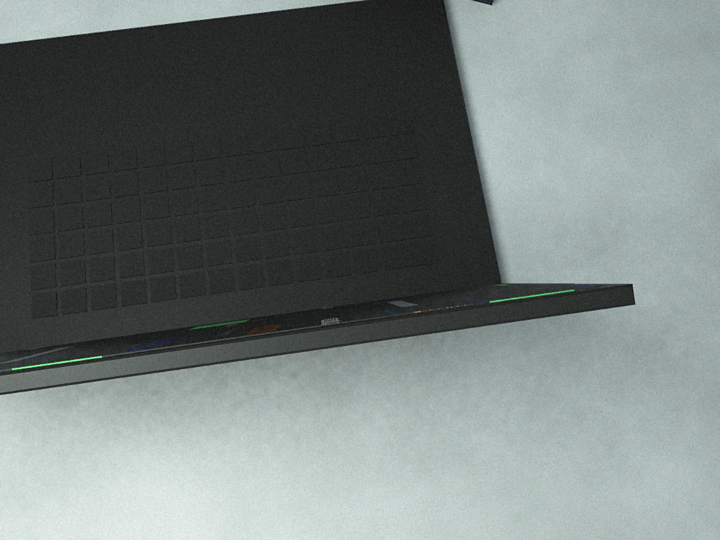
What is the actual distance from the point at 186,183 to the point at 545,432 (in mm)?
286

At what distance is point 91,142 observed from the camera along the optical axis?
20.51 inches

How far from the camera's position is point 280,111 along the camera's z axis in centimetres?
52.9

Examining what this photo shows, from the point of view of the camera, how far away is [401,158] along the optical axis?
51.9cm

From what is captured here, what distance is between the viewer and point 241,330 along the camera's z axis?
337mm

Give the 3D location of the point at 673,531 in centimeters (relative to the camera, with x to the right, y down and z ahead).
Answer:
(19.1, 16.0, 46.4)

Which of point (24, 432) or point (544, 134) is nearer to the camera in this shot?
point (24, 432)

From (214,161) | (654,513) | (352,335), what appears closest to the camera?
(352,335)

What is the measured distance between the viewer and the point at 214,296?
1.611ft

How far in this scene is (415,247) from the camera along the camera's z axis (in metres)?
0.501

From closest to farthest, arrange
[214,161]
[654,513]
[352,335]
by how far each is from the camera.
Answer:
1. [352,335]
2. [654,513]
3. [214,161]

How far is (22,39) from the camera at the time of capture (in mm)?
557

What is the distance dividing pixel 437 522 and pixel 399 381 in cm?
8.9

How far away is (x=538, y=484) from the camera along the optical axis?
0.471 meters

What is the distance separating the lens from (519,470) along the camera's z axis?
0.474 m

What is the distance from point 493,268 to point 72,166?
0.291 meters

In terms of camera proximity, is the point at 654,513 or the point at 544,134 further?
the point at 544,134

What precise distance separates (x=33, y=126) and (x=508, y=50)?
34.2cm

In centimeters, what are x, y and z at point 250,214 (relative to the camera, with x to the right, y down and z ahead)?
(-7.3, -3.7, 50.6)

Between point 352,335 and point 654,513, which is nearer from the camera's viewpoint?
point 352,335

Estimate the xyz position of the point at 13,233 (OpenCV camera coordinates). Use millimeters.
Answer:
(-229, -24, 502)

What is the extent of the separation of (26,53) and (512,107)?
13.73 inches

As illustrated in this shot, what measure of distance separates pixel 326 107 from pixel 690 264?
0.885 ft
